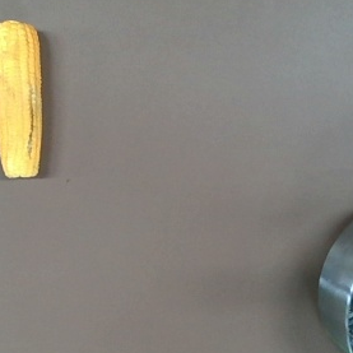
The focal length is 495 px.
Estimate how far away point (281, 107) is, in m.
0.538
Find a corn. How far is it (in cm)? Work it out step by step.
Position in the image: (17, 98)
Edge pixels: (12, 20), (21, 178)
Apparent size = √((21 - 12)² + (178 - 20)²) = 158 px
Physical size ≈ 15.4 cm
Distance = focal length × physical size / apparent size = 495 × 15.4 / 158 = 48.2 cm
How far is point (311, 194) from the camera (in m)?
0.563
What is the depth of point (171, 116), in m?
0.538
